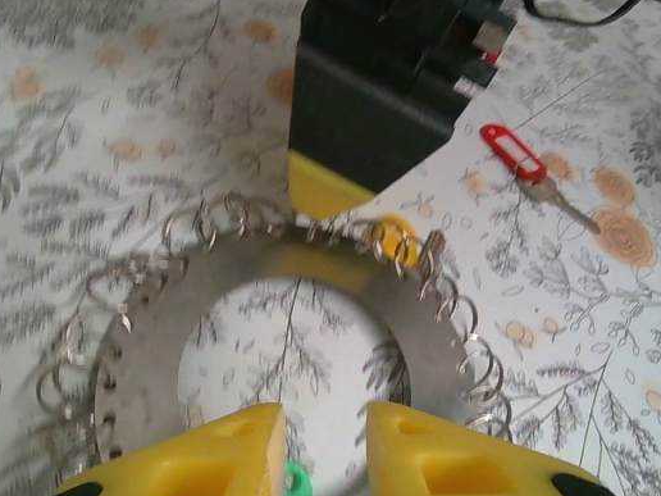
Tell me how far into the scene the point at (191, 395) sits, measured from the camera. 0.18 meters
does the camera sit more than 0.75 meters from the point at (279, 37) no
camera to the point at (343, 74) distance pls 0.16 meters
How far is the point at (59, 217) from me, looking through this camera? 0.21 meters
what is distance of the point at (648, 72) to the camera 0.41 meters
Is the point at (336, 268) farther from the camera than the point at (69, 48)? no
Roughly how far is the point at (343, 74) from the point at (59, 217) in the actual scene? 0.13 meters
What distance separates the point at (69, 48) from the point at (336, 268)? 0.19 meters
